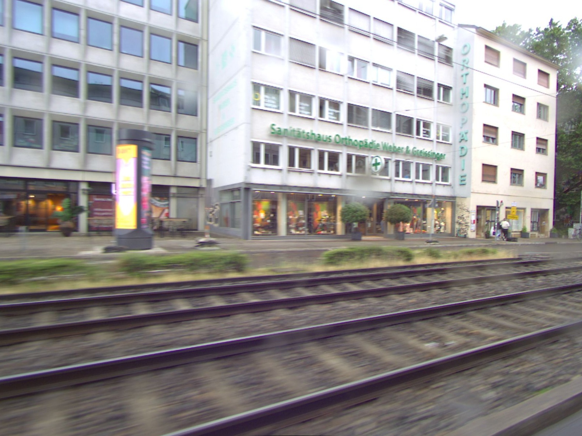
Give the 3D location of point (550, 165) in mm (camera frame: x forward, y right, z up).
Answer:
(36318, 26489, 5208)

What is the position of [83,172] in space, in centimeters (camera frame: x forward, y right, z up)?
(2306, -1328, 280)

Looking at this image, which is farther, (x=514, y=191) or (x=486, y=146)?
(x=514, y=191)

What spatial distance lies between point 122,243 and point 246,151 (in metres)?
9.22

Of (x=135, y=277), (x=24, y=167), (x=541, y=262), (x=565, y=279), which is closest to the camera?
(x=135, y=277)

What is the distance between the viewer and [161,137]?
57.1 m

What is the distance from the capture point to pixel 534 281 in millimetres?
8633

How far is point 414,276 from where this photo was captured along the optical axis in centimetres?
939

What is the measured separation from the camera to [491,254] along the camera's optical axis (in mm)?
13653

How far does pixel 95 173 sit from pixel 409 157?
73.9 ft

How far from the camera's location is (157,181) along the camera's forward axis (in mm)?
25381

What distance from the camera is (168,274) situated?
7786 mm

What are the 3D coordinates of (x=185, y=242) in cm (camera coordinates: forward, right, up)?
(1714, -503, -114)

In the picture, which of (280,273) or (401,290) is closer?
(401,290)

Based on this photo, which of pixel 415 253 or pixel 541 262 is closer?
pixel 415 253

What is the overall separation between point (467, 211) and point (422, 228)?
4.24 meters

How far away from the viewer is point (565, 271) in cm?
1044

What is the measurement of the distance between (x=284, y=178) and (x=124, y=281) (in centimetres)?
1564

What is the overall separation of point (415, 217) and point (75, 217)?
24860mm

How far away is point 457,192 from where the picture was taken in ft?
98.8

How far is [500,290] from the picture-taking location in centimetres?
763

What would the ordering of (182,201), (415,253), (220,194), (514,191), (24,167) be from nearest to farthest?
1. (415,253)
2. (24,167)
3. (182,201)
4. (220,194)
5. (514,191)

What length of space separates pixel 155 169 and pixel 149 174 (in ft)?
6.21
